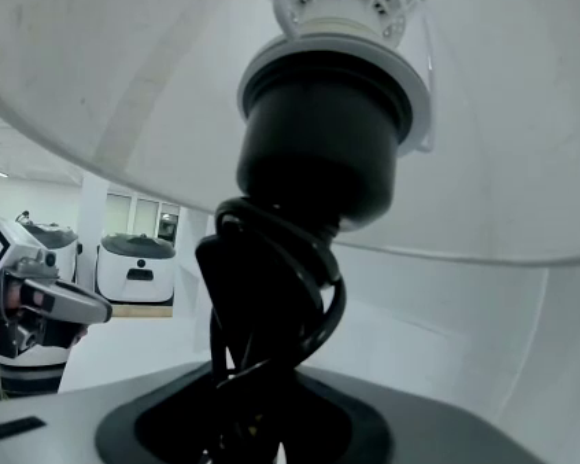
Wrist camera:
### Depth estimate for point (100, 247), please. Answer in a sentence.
It's 0.960 m away.

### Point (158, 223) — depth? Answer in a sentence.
It's about 4.472 m away.

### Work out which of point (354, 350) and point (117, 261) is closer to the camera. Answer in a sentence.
The closer one is point (354, 350).

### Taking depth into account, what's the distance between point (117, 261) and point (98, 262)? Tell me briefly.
approx 0.178 m

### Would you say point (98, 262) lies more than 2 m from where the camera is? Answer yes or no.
No

